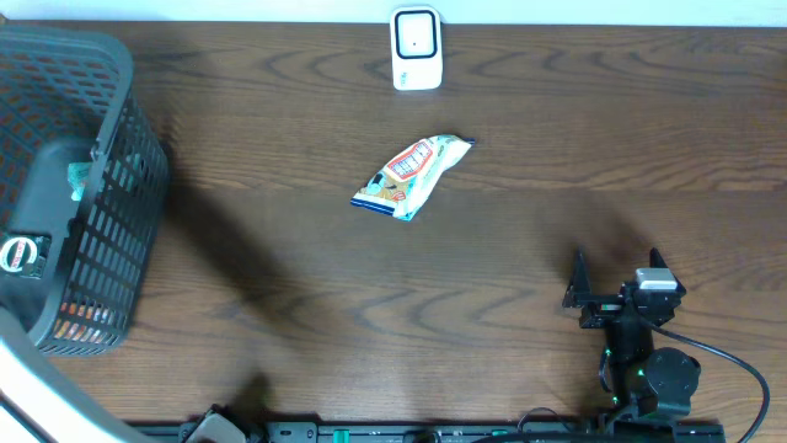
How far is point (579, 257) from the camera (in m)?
0.74
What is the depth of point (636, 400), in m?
0.64
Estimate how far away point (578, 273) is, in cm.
72.3
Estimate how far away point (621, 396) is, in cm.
66.6
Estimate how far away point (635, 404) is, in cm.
64.3
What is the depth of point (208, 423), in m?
0.65
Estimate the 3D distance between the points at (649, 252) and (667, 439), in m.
0.24
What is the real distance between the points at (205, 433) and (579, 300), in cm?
46.7
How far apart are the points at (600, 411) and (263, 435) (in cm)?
43.4
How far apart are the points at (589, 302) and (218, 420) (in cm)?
47.8
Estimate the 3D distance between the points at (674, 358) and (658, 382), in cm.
3.3
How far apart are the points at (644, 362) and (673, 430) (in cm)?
11.8
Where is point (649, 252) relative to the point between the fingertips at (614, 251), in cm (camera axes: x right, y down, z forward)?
4.7, 0.2, -0.2
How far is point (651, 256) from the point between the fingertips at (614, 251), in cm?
4.8
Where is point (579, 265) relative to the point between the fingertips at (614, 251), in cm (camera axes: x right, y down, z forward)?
-5.5, 1.6, -2.6
